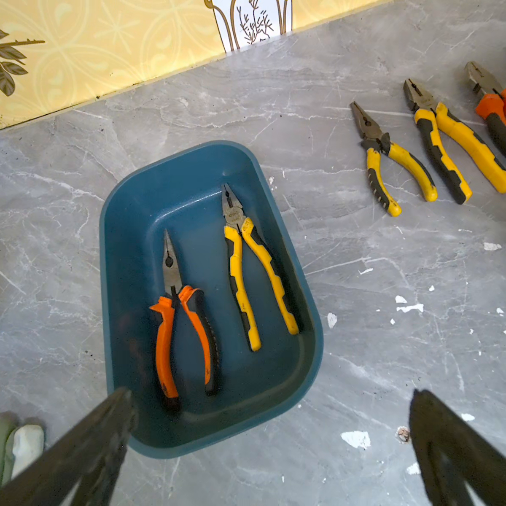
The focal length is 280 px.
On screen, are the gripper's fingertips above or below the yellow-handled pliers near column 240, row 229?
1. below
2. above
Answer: 1
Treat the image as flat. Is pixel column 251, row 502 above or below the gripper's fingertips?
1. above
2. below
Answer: 2
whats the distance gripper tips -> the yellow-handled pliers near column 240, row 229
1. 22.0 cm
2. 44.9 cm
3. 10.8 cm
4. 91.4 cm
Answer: 1
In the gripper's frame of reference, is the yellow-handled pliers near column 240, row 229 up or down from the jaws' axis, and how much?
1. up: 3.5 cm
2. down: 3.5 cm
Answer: 2
